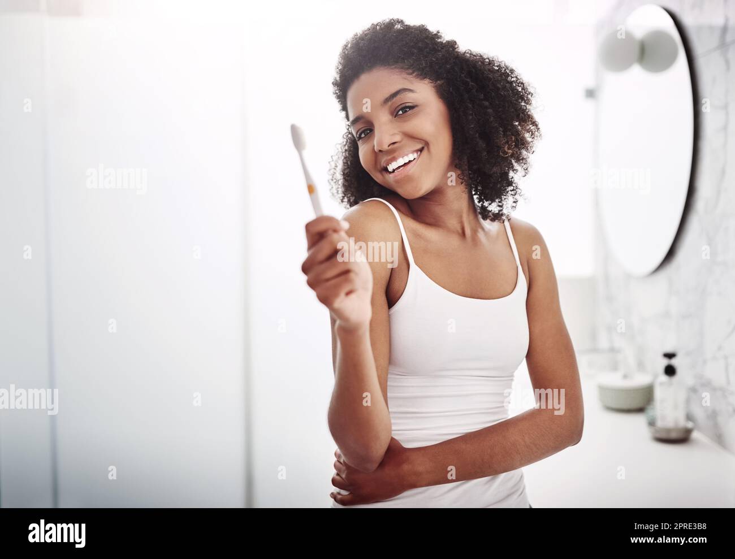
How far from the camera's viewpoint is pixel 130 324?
1.04 metres

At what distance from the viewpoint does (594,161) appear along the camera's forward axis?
42.6 inches

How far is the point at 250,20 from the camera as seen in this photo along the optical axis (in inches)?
39.8

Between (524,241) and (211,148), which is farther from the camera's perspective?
(211,148)

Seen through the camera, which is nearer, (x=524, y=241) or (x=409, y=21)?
(x=524, y=241)

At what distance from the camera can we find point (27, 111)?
101 centimetres

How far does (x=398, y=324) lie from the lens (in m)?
0.66

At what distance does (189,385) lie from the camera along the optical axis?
106 cm

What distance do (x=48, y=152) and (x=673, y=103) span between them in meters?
1.14

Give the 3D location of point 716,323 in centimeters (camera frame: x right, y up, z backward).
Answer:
(59, -7, -95)

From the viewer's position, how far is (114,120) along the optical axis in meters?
1.01

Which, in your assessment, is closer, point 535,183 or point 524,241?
point 524,241

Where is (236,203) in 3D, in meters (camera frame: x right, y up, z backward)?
(-0.24, 0.14, -1.04)

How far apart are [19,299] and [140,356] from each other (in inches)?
9.8

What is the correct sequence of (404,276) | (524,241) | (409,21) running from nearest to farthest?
(404,276)
(524,241)
(409,21)

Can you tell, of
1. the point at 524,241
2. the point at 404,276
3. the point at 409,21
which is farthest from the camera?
the point at 409,21

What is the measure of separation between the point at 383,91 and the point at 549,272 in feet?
1.10

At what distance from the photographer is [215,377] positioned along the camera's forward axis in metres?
1.06

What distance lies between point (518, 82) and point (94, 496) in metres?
1.03

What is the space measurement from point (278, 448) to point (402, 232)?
0.59 metres

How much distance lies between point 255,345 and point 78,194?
42 cm

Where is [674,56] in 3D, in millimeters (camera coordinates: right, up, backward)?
(550, 400, -1005)

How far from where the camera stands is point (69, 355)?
1048mm
